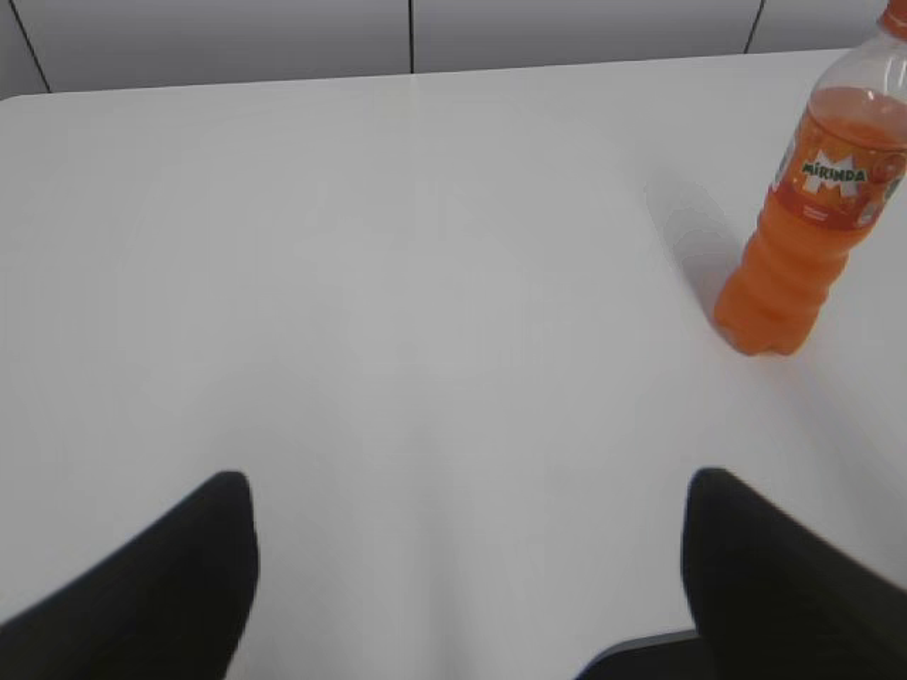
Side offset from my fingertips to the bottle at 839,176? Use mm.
174 millimetres to the right
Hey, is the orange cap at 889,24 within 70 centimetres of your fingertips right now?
yes
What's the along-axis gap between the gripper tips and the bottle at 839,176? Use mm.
229 millimetres
